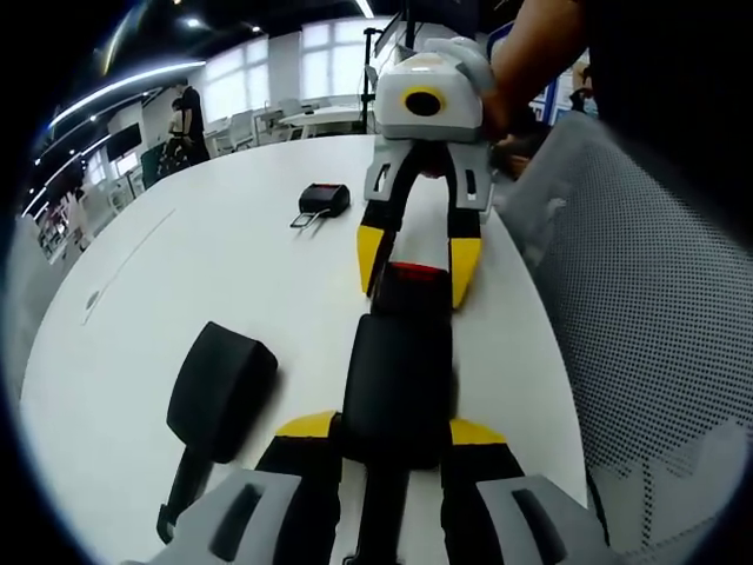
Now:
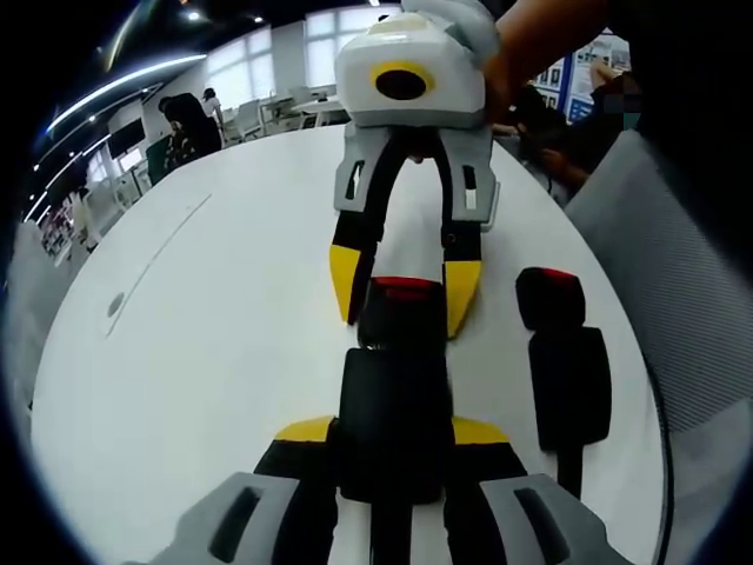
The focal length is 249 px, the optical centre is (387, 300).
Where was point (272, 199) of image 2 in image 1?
[216, 212]
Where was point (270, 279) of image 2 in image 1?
[189, 278]
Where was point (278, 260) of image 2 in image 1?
[199, 263]
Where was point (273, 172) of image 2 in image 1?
[228, 186]
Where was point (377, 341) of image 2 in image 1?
moved
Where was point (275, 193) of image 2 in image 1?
[221, 206]
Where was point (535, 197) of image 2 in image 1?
hidden
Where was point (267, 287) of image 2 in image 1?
[186, 284]
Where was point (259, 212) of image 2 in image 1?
[203, 223]
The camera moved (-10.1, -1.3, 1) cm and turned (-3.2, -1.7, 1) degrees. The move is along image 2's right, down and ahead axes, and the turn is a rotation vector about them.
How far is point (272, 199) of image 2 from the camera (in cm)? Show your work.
In image 1: (216, 212)
Lens distortion: too large to triangulate
Depth by eye ≈ 28.3 cm
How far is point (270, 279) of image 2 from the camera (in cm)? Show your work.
In image 1: (189, 278)
Lens distortion: too large to triangulate
Depth by eye ≈ 19.1 cm
